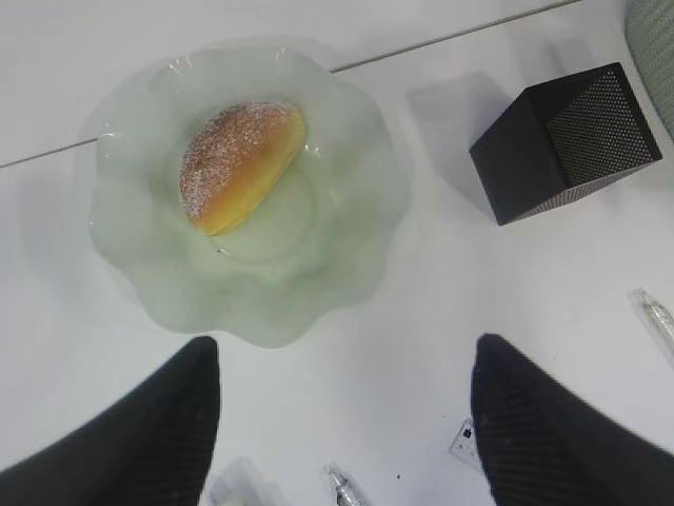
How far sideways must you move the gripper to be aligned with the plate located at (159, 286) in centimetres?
13 centimeters left
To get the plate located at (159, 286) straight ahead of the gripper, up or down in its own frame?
down
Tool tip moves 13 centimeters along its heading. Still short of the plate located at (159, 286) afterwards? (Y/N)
Y
